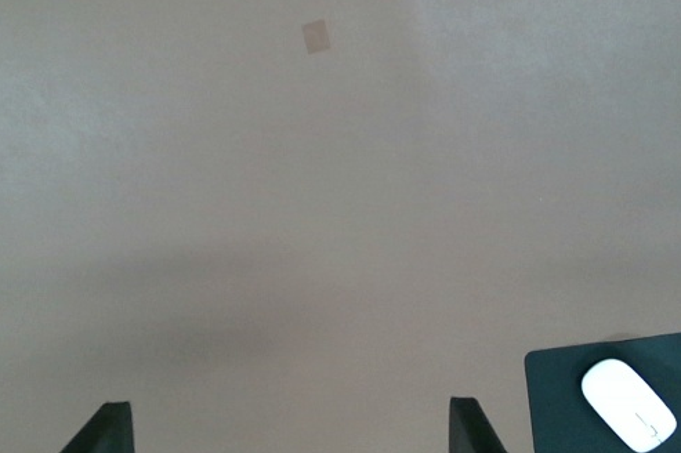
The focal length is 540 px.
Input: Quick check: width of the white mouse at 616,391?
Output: 5.8 cm
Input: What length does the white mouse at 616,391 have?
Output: 10.8 cm
